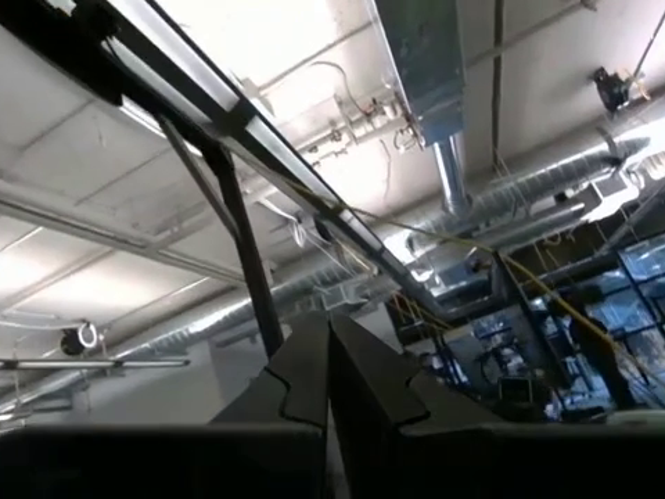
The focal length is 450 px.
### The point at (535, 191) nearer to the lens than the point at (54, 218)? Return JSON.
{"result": false}

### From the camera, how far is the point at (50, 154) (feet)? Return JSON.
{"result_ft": 8.6}

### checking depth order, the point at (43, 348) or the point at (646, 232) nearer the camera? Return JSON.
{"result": "point at (43, 348)"}

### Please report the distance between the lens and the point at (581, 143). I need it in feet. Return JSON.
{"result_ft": 15.4}

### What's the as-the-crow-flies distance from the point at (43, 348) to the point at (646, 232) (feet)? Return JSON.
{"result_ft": 24.3}

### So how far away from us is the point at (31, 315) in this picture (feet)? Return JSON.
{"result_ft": 14.0}

